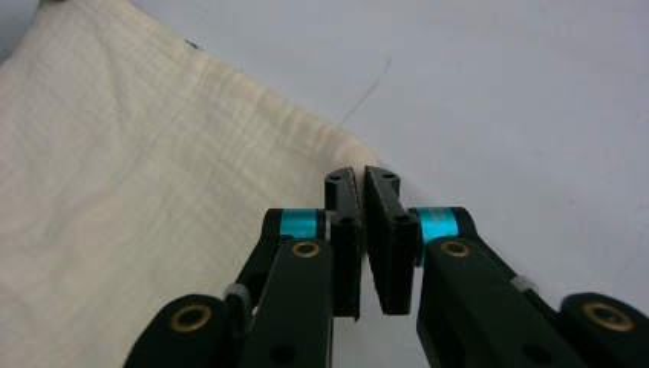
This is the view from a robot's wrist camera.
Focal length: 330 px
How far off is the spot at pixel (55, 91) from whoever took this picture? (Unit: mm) Approx. 238 mm.
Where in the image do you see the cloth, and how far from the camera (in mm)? (115, 190), 183 mm
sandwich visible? No.
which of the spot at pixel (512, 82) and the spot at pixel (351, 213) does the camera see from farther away The spot at pixel (512, 82).
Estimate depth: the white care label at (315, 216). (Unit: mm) Not found.
